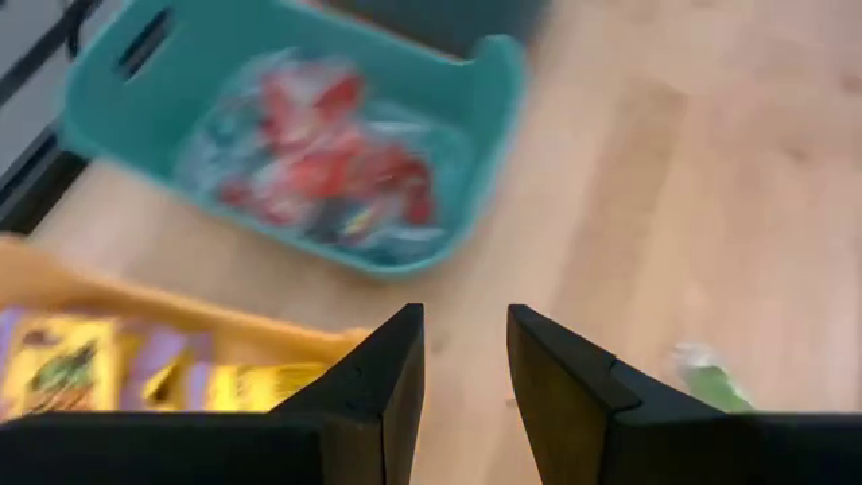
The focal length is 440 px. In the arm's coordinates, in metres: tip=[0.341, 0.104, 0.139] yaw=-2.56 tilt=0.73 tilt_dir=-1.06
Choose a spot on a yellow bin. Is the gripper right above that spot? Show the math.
Yellow bin: pixel (81, 291)
Where the gripper would land: (438, 375)
Error right in the image ~ -0.174 m
Error up in the image ~ 0.034 m
Image right, in the arm's axes = (cos(yaw), sin(yaw)) = (cos(-2.56), sin(-2.56)) = (-0.836, -0.549)
Image up, in the arm's axes = (-sin(yaw), cos(yaw)) = (0.549, -0.836)
Move = error right * image right + error up * image up = -0.174 * (-0.836, -0.549) + 0.034 * (0.549, -0.836) = (0.164, 0.067) m
Target = tip + move = (0.341, 0.104) + (0.164, 0.067) = (0.505, 0.171) m
Length of the move = sqrt(0.164**2 + 0.067**2) = 0.177 m
Lined up (within 0.02 m)? 0.177 >= 0.02, so no
